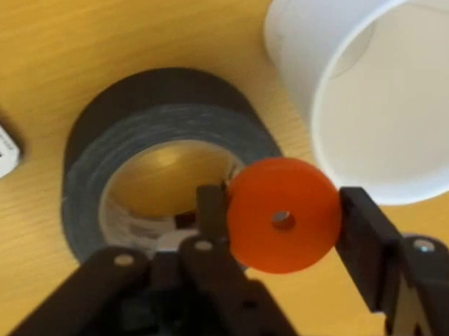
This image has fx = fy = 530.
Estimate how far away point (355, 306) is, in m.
0.409
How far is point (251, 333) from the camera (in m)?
0.089
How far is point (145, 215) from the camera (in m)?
0.332
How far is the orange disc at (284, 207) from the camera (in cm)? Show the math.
Actual size: about 3.6 cm
Opposite edges: (284, 157), (284, 273)
Apparent size = 273 - 157 = 116 px
Distance = focal length * actual size / apparent size = 530 * 3.6 / 116 = 16.4 cm
